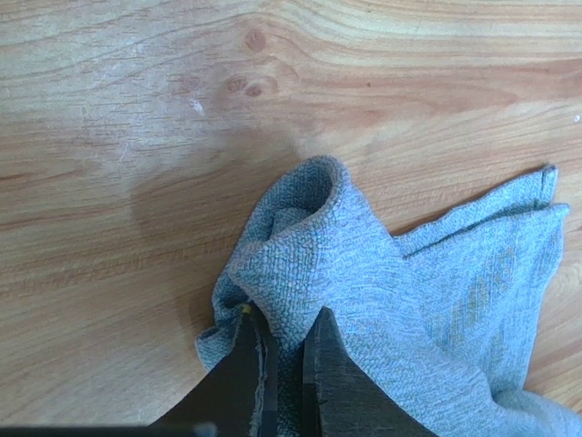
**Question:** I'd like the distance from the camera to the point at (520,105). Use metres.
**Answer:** 0.197 metres

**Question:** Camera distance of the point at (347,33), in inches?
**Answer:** 5.8 inches

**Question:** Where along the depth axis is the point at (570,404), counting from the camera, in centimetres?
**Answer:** 32.1 centimetres

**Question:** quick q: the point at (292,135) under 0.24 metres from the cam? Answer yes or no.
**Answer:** Yes

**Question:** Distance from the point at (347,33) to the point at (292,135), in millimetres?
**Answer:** 29 millimetres

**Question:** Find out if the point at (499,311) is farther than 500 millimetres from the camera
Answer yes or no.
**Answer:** No

